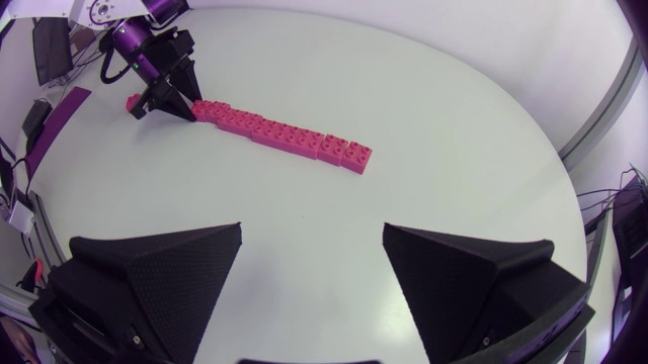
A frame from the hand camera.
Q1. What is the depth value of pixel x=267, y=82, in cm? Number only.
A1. 39.5

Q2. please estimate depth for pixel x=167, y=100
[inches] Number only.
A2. 10.8

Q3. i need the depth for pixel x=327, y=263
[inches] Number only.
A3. 9.2

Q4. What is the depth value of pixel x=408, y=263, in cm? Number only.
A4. 8.7

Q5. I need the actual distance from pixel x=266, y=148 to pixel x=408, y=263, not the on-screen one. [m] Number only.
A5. 0.260

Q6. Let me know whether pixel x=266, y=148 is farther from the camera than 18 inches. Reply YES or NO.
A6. NO.

